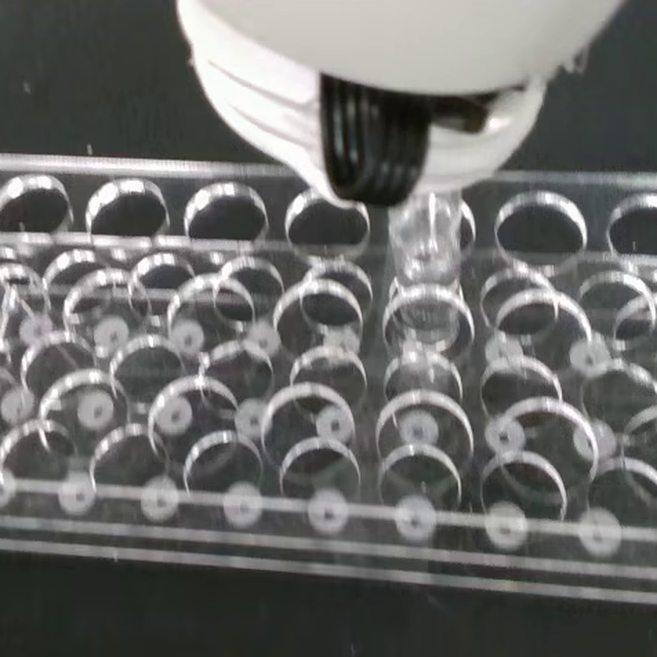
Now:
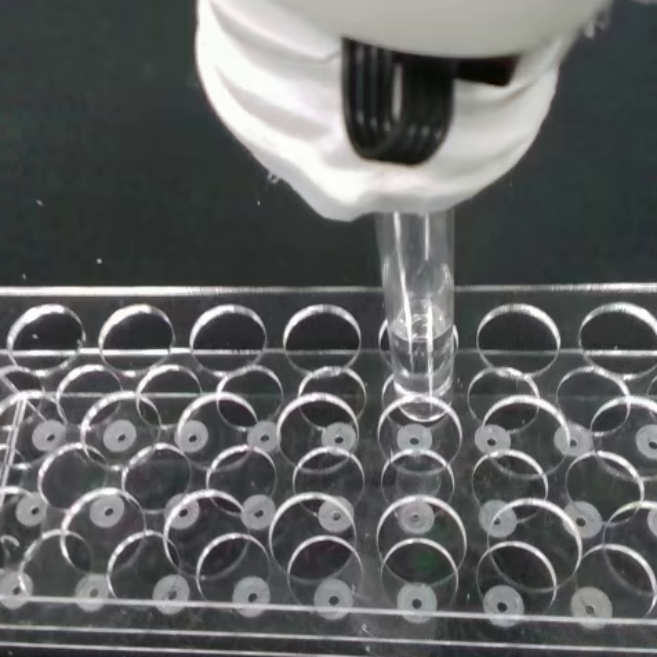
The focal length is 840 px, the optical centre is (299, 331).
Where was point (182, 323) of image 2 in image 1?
[178, 206]
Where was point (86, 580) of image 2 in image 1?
[70, 478]
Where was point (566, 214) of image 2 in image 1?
[598, 121]
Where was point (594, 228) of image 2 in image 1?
[627, 137]
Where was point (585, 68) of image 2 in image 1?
out of view
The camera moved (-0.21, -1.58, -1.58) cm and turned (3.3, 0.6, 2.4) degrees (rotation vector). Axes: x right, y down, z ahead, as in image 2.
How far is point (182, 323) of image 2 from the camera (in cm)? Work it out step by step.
In image 1: (178, 206)
Lens distortion: small
Corrected for the turn = (178, 206) rotated by (-3.3, -0.6, -2.4) degrees = (166, 260)
Parallax in y = 260 - 323 = -63 px
Pixels from centre = 260 - 331 = -71 px
Depth = (focal length · move down - pixels from centre · move ahead) / parallax = (840 · (-1.58) - (-71) · (-1.58)) / (-63) = (-1327.2 - 112.18) / (-63) = -1439.38 / (-63) = 22.8 cm
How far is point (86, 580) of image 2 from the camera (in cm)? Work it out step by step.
In image 1: (70, 478)
Lens distortion: small
Corrected for the turn = (70, 478) rotated by (-3.3, -0.6, -2.4) degrees = (65, 539)
Parallax in y = 539 - 580 = -41 px
Pixels from centre = 539 - 331 = 208 px
Depth = (focal length · move down - pixels from centre · move ahead) / parallax = (840 · (-1.58) - 208 · (-1.58)) / (-41) = (-1327.2 - (-328.64)) / (-41) = -998.56 / (-41) = 24.4 cm
